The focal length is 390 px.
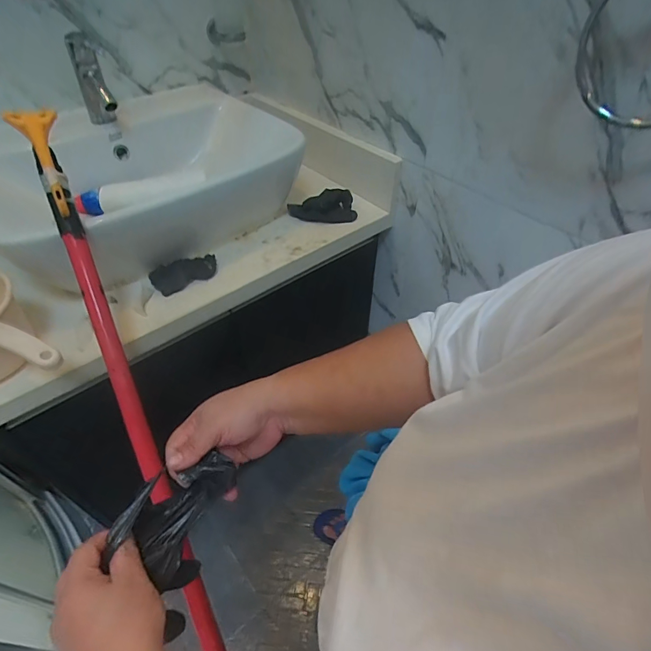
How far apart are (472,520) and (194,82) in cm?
107.6

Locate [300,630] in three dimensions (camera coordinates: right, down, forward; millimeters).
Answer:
(-66, 792, 1021)

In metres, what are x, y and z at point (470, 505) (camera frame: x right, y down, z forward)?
(0.077, 0.096, 0.210)

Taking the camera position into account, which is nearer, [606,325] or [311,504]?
[606,325]

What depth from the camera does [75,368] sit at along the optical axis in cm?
57.1

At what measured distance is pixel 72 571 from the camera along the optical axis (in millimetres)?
271

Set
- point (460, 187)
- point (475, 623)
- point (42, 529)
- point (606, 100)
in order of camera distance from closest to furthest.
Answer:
1. point (475, 623)
2. point (606, 100)
3. point (460, 187)
4. point (42, 529)

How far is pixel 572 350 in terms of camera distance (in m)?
0.20

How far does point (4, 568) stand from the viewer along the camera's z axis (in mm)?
902

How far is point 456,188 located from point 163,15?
2.397ft

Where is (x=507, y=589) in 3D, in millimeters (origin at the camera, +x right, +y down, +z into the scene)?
(83, 120, 179)

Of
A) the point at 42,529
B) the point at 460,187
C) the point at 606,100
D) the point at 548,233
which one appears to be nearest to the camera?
the point at 606,100

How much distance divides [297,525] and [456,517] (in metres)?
1.13

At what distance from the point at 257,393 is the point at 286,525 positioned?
1.02 m

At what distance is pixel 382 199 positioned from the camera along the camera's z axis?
0.84 meters

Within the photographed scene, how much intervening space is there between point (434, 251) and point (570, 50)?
38.3cm

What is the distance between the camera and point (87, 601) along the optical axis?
257 mm

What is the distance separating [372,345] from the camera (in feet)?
1.20

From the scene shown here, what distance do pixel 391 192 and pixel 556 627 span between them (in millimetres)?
768

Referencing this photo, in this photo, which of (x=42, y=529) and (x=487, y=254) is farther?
(x=42, y=529)

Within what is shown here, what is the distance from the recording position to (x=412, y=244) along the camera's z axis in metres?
0.85

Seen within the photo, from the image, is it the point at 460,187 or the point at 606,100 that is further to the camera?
the point at 460,187

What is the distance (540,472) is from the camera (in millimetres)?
183
